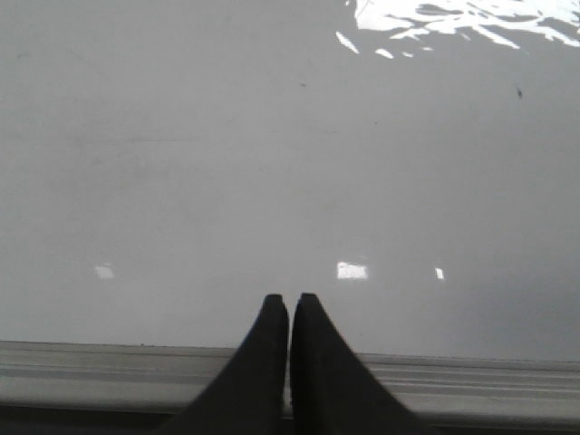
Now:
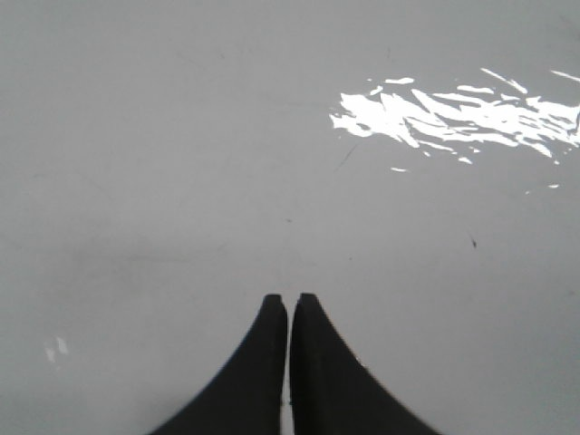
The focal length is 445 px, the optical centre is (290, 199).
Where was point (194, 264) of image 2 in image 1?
[201, 140]
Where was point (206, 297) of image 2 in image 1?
[217, 175]
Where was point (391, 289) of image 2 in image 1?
[422, 153]
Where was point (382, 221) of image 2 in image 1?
[411, 77]
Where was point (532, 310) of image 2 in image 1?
out of view
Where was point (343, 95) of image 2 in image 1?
out of view
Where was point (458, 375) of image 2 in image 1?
[499, 238]
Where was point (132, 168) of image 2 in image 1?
[121, 37]
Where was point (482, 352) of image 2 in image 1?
[527, 213]
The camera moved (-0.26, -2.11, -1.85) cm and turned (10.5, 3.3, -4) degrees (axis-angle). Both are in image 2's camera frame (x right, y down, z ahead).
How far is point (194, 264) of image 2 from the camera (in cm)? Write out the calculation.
Match in image 1: (201, 140)
Lens distortion: small
Without the rotation = (201, 140) rotated by (-10.5, -3.3, 4) degrees = (176, 215)
Parallax in y = 215 - 264 = -49 px
Pixels from centre = 215 - 199 = 16 px
Depth = (focal length * move down - pixels from centre * move ahead) / parallax = (445 * (-2.11) - 16 * (-1.85)) / (-49) = (-938.95 - (-29.6)) / (-49) = -909.35 / (-49) = 18.6 cm
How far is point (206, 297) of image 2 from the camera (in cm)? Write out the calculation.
Match in image 1: (217, 175)
Lens distortion: small
Without the rotation = (217, 175) rotated by (-10.5, -3.3, 4) degrees = (189, 251)
Parallax in y = 251 - 297 = -46 px
Pixels from centre = 251 - 199 = 52 px
Depth = (focal length * move down - pixels from centre * move ahead) / parallax = (445 * (-2.11) - 52 * (-1.85)) / (-46) = (-938.95 - (-96.2)) / (-46) = -842.75 / (-46) = 18.3 cm
